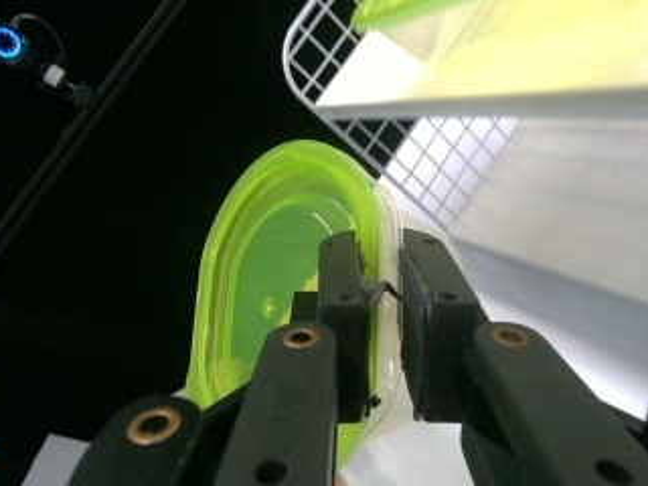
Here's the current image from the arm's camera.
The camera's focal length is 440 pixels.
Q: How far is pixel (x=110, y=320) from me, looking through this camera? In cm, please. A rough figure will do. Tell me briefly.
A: Relative to the camera, pixel (x=110, y=320) sits at a depth of 119cm.
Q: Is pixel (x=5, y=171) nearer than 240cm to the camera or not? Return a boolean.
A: true
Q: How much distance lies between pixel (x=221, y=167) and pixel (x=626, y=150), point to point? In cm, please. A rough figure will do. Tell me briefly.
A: Going straight from pixel (x=221, y=167) to pixel (x=626, y=150) covers 101cm.
